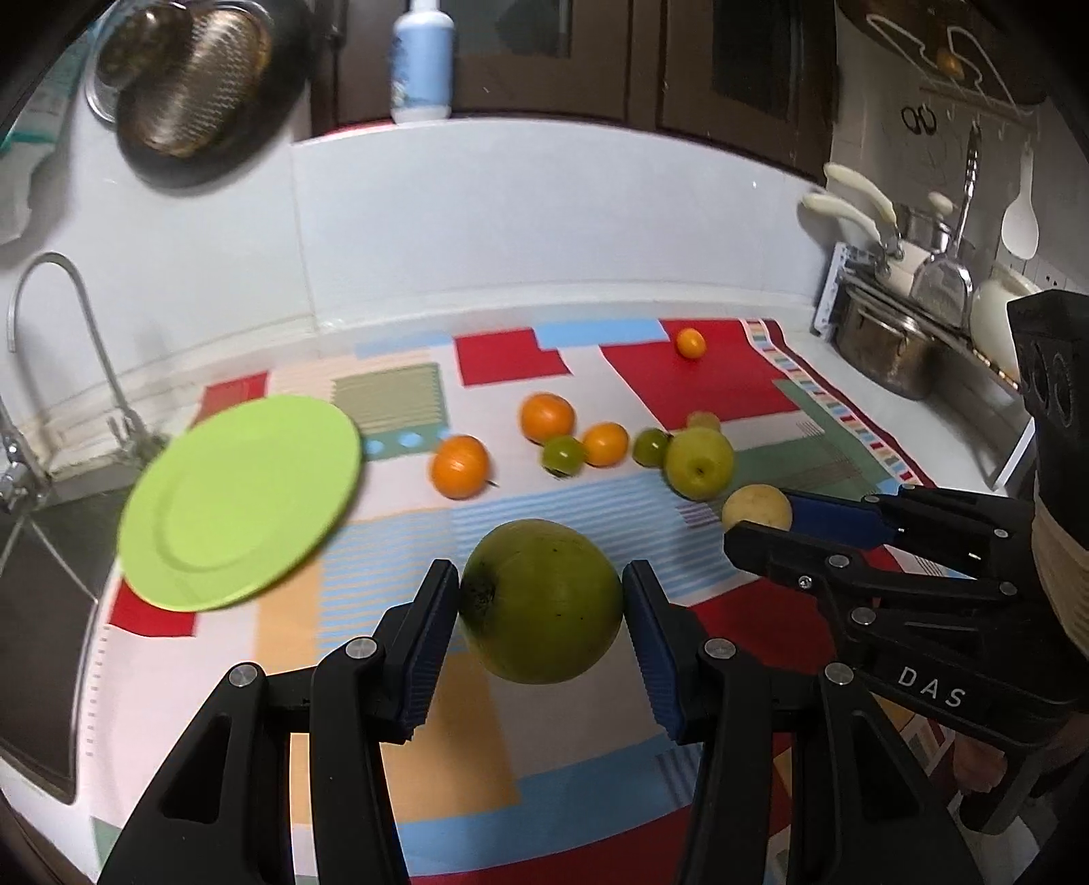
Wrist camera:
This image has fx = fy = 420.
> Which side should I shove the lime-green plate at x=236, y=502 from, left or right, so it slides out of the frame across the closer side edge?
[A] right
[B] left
[A]
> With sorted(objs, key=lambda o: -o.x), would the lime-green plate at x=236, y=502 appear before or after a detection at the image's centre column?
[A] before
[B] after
[B]
